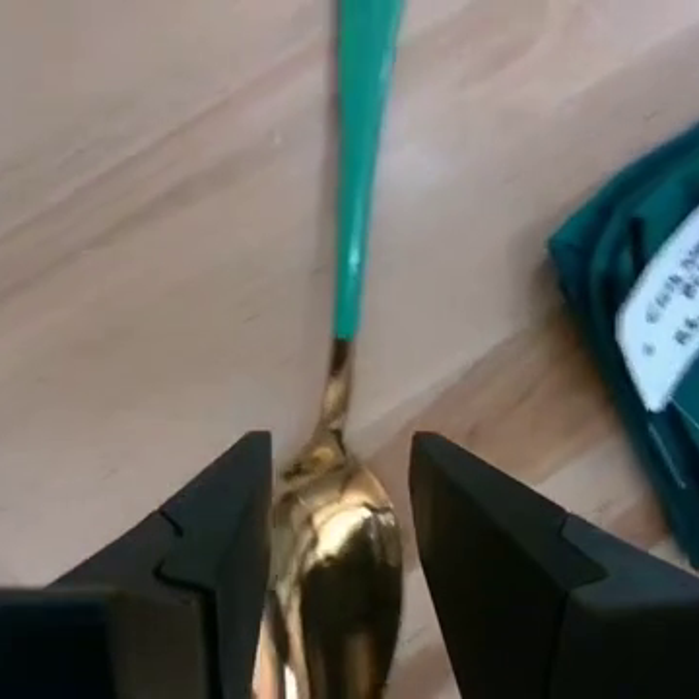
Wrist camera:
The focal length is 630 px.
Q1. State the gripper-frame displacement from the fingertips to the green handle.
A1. right: 0.1 in, up: 2.5 in and forward: 1.7 in

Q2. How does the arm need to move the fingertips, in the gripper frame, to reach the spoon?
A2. left: 0.1 in, down: 1.2 in and forward: 0.6 in

